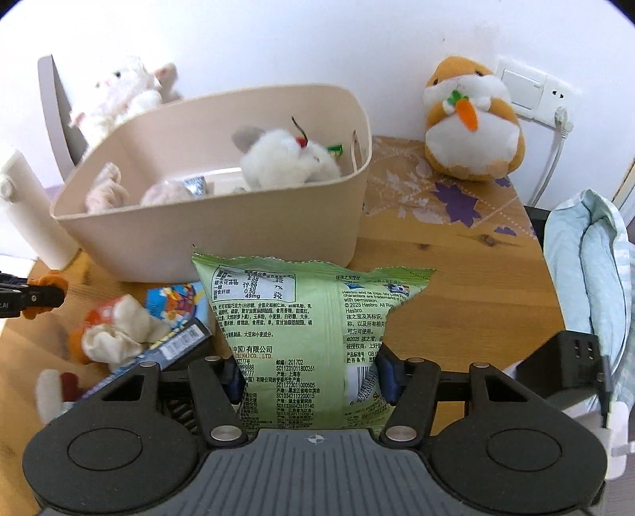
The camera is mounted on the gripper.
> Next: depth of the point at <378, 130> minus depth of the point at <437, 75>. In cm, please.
11.9 centimeters
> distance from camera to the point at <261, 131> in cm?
31.8 centimeters
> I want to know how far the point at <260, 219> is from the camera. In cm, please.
19.5 centimeters
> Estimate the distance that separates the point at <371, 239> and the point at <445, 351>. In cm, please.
12.6 centimeters
